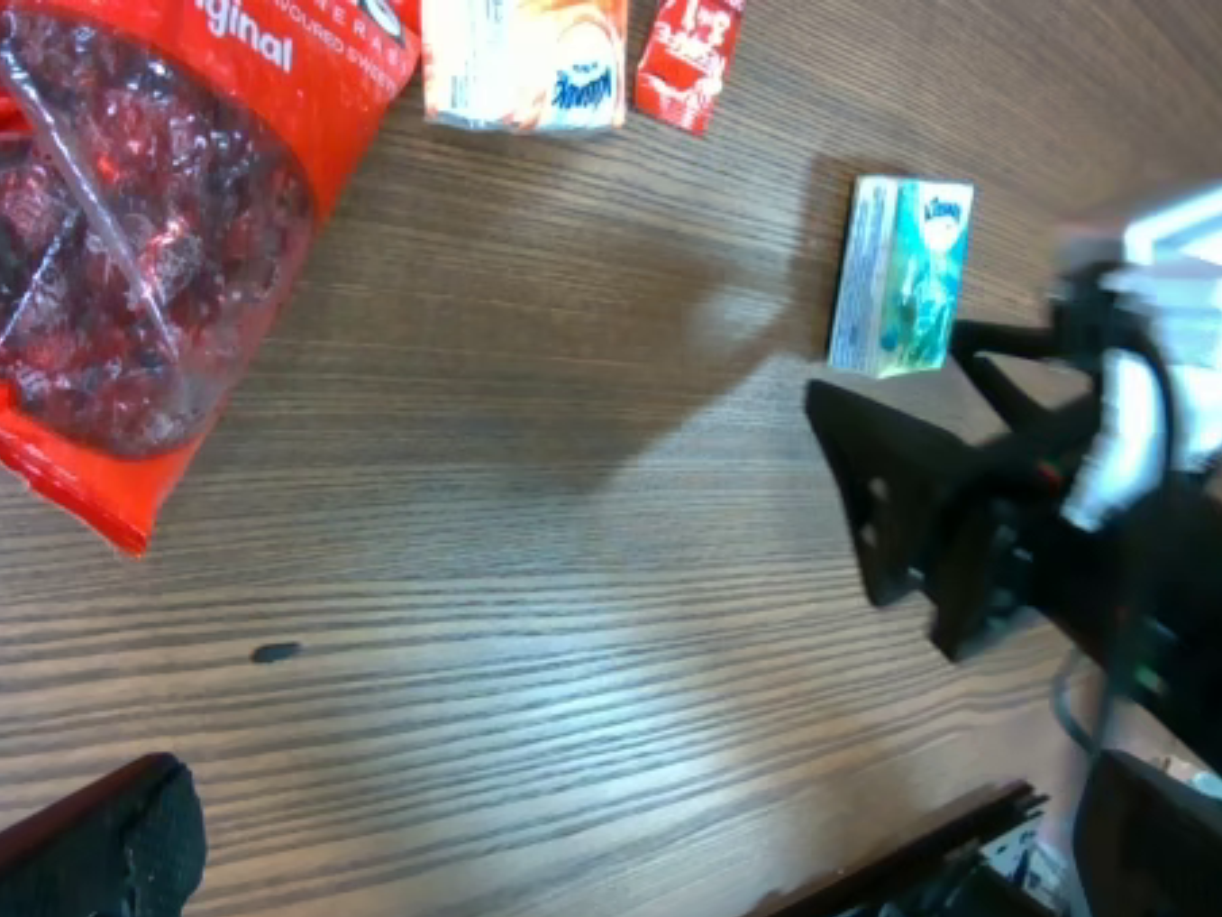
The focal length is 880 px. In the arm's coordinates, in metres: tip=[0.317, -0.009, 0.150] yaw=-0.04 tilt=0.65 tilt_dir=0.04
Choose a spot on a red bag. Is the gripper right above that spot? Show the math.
Red bag: pixel (63, 163)
Spot straight below the gripper: (232, 409)
Gap right in the picture ~ -0.028 m
Gap up in the picture ~ 0.061 m
Picture right, in the arm's axes = (cos(yaw), sin(yaw)) = (cos(-0.04), sin(-0.04)) = (0.999, -0.040)
Picture up, in the arm's axes = (-sin(yaw), cos(yaw)) = (0.040, 0.999)
Move = gap right * picture right + gap up * picture up = -0.028 * (0.999, -0.040) + 0.061 * (0.040, 0.999) = (-0.026, 0.062) m
Goal = tip + move = (0.317, -0.009) + (-0.026, 0.062) = (0.291, 0.053) m
Length of the move = sqrt((-0.026)**2 + 0.062**2) = 0.067 m
Lined up (within 0.02 m)? 0.067 >= 0.02, so no
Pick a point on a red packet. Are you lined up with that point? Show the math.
Red packet: pixel (688, 52)
Spot straight below the gripper: (232, 409)
Gap right in the picture ~ 0.142 m
Gap up in the picture ~ 0.086 m
Picture right, in the arm's axes = (cos(yaw), sin(yaw)) = (cos(-0.04), sin(-0.04)) = (0.999, -0.040)
Picture up, in the arm's axes = (-sin(yaw), cos(yaw)) = (0.040, 0.999)
Move = gap right * picture right + gap up * picture up = 0.142 * (0.999, -0.040) + 0.086 * (0.040, 0.999) = (0.145, 0.080) m
Goal = tip + move = (0.317, -0.009) + (0.145, 0.080) = (0.462, 0.071) m
Length of the move = sqrt(0.145**2 + 0.080**2) = 0.166 m
Lined up (within 0.02 m)? 0.166 >= 0.02, so no
